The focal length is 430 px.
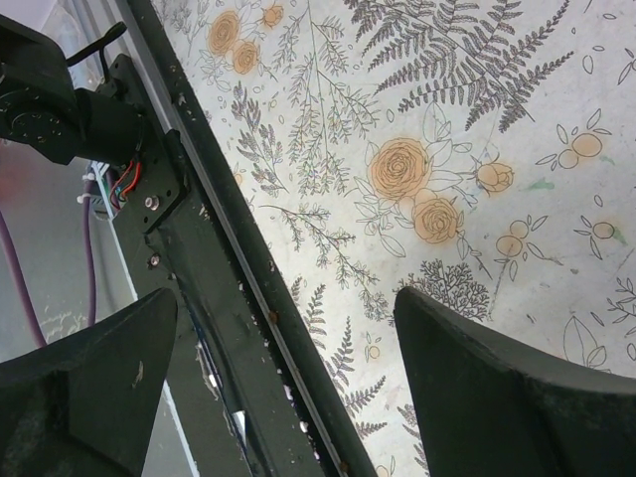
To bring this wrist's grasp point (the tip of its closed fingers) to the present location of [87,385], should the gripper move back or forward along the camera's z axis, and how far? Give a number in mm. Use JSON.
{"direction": "back", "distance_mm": 67}

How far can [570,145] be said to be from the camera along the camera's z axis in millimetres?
226

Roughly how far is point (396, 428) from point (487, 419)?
0.196m

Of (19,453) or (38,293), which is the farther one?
(38,293)

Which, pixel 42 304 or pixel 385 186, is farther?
pixel 42 304

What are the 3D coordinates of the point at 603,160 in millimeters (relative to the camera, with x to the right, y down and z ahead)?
(138, -38, 218)

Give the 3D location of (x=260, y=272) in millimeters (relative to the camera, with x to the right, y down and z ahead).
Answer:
(-45, 27, 335)

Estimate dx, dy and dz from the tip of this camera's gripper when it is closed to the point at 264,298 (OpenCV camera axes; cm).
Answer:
(-3.0, 2.7, 18.2)

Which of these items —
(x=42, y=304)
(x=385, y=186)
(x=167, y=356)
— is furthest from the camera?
(x=42, y=304)

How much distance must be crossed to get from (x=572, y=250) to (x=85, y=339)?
0.221 metres

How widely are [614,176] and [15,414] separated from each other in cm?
24.9

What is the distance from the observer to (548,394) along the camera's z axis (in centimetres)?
6.5

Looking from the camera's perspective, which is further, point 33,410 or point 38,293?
point 38,293

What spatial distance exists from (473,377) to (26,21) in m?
0.727

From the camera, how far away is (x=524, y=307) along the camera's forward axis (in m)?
0.231

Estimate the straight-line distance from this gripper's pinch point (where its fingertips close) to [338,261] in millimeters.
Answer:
146

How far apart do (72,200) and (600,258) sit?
0.521 metres

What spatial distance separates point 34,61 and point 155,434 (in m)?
0.329

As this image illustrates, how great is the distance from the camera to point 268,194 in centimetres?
33.1

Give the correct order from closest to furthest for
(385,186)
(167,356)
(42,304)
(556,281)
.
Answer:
1. (167,356)
2. (556,281)
3. (385,186)
4. (42,304)

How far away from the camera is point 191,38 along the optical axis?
39.7 cm

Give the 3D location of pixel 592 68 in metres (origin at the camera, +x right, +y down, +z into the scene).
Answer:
(0.136, -0.085, 0.223)

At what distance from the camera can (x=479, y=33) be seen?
0.836ft

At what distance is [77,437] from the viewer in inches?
3.03

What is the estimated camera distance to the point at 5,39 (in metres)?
0.299

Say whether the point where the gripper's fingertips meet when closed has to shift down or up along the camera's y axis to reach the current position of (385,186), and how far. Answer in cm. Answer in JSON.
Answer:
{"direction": "up", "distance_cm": 5.3}

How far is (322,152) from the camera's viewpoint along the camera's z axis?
12.11 inches
